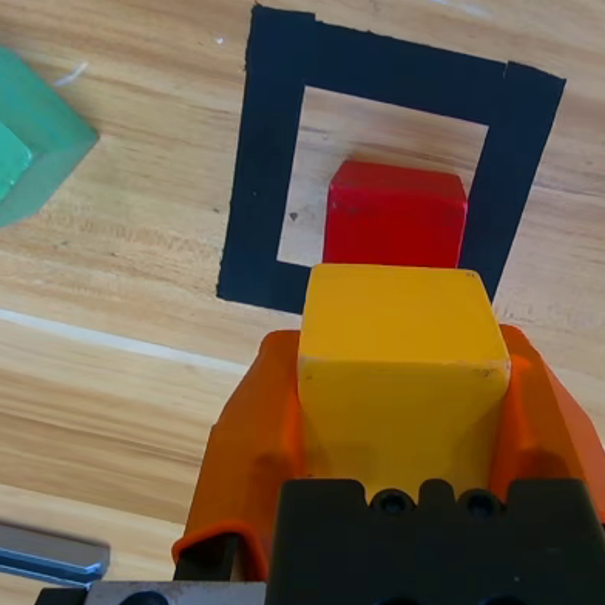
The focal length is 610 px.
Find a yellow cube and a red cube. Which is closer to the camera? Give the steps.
Yellow cube: at (403, 354), depth ≈ 11.4 cm
Red cube: at (392, 215), depth ≈ 17.4 cm
Comparison: 11.4 < 17.4
Closer to the camera: yellow cube
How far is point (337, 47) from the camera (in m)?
0.19
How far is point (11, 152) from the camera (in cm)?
17.4
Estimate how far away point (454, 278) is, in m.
0.14
